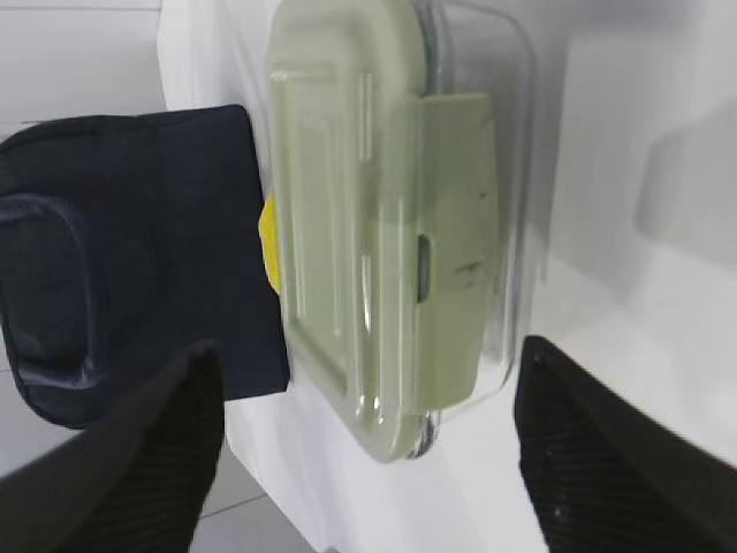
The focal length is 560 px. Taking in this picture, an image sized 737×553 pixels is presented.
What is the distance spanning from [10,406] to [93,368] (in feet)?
2.88

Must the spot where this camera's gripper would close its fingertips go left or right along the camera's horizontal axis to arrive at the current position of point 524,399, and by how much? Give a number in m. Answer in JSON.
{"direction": "right", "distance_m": 0.031}

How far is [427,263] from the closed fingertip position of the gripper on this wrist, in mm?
37

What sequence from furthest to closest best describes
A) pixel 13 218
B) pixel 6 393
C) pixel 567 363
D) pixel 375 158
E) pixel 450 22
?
pixel 6 393
pixel 13 218
pixel 450 22
pixel 375 158
pixel 567 363

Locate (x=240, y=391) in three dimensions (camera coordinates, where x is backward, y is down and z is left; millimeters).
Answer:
(-438, 104, 101)

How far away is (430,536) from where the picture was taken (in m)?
0.30

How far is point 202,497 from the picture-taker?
0.350 feet

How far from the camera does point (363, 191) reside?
0.15m

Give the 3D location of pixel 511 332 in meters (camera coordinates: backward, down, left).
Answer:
(-0.210, 0.028, -0.052)

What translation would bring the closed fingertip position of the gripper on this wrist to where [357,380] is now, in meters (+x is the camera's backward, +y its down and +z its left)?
(-0.048, 0.012, 0.003)

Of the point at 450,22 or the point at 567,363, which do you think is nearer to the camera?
the point at 567,363

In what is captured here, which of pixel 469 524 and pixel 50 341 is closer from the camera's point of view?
pixel 469 524

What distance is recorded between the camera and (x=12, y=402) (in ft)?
3.41

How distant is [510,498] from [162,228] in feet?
0.95

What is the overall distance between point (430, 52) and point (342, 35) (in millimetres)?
28

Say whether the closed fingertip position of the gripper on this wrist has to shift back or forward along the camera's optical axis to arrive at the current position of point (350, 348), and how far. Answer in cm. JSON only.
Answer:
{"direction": "forward", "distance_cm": 4.8}

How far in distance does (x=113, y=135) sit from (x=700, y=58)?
1.263ft

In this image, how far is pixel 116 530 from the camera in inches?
2.79

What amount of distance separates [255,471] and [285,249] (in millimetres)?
530

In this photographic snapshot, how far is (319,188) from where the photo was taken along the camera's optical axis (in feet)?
0.58

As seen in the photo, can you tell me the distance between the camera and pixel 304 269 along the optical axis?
0.20 meters

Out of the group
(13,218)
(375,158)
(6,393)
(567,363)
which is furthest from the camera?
(6,393)

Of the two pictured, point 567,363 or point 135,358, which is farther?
point 135,358

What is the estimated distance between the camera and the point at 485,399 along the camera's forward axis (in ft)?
0.77

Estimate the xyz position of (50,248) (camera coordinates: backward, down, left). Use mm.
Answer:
(-374, -5, 211)

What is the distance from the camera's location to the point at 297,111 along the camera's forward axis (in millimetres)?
184

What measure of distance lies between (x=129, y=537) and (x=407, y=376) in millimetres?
90
